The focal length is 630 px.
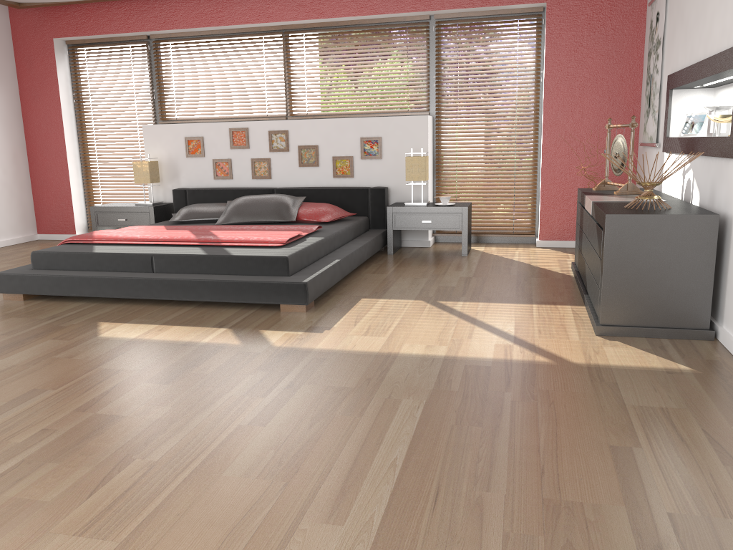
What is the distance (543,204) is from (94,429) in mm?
4482

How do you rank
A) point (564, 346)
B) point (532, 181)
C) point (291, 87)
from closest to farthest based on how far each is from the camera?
1. point (564, 346)
2. point (532, 181)
3. point (291, 87)

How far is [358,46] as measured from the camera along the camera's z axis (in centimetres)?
602

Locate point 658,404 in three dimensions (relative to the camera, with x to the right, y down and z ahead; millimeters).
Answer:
(1076, 479, 2341)

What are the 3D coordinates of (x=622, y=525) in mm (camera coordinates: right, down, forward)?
(654, 639, 1621)

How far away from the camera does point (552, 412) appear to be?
2295 millimetres

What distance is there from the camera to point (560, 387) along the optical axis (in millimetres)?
2523

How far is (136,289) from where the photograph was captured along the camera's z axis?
13.0 ft

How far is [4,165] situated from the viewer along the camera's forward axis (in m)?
6.61

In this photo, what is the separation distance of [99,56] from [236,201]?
8.48 ft

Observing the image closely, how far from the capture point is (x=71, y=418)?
2.35m

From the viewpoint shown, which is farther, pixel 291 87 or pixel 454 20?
pixel 291 87

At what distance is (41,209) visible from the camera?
23.0 feet

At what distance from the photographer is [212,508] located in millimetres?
1742

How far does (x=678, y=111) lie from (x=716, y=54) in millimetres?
1077

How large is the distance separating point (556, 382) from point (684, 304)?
96 centimetres

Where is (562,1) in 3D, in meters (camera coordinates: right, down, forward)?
(1.66, -2.31, 5.36)

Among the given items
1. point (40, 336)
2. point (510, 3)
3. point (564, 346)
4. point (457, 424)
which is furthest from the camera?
point (510, 3)

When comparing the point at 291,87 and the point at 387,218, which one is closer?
the point at 387,218

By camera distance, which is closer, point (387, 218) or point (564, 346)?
point (564, 346)

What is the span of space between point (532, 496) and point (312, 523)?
61 cm

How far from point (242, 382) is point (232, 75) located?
15.0 feet

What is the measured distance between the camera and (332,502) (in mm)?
1756
